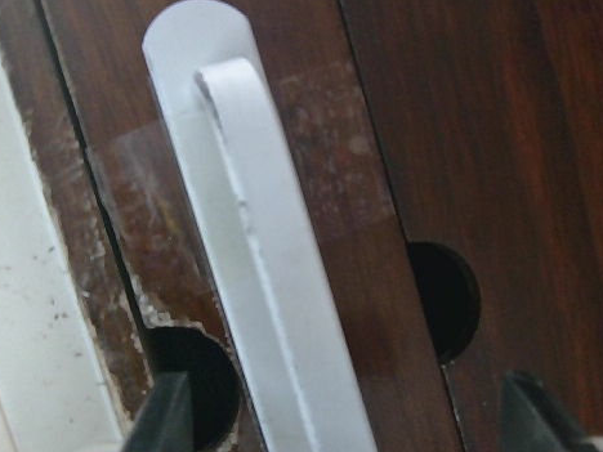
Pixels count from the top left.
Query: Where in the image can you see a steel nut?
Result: The camera can't see the steel nut from here.
